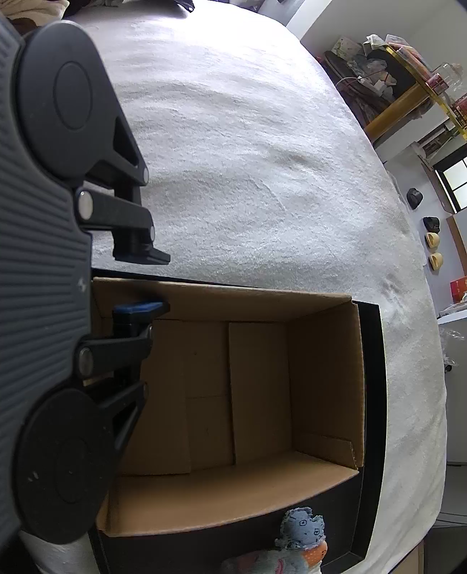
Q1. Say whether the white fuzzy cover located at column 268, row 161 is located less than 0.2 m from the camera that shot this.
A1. No

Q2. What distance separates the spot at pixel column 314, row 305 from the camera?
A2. About 0.199 m

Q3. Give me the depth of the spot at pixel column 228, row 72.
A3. About 0.418 m

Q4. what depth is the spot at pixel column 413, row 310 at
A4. About 0.417 m

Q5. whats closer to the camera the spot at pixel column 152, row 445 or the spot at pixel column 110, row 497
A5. The spot at pixel column 110, row 497

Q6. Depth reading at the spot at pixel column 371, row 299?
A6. About 0.372 m

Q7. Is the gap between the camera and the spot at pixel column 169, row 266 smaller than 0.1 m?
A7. No

